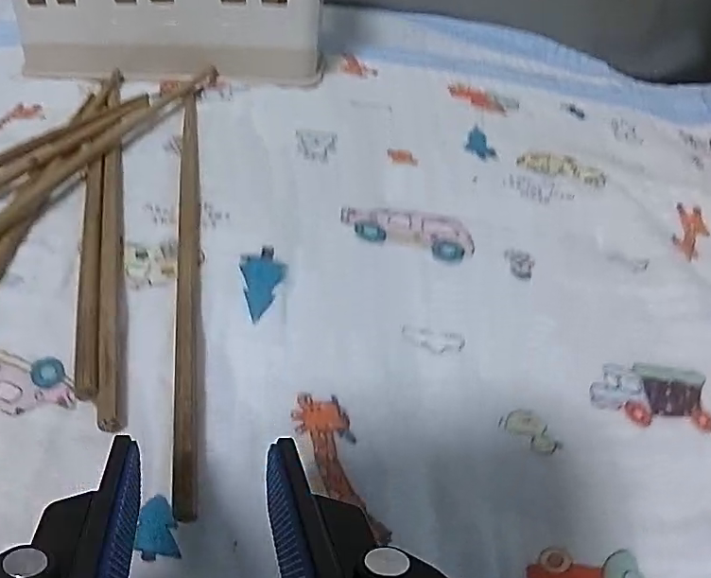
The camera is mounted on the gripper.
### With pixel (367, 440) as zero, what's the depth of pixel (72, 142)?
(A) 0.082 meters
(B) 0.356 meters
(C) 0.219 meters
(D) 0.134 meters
(A)

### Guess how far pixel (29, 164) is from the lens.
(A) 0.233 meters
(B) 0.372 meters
(A)

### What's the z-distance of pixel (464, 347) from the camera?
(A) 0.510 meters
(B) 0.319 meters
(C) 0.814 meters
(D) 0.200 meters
(D)

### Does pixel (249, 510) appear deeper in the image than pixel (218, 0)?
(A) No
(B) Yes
(A)

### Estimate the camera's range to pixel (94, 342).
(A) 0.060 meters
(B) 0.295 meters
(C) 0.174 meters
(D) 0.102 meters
(C)

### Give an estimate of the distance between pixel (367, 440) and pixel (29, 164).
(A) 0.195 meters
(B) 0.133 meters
(A)

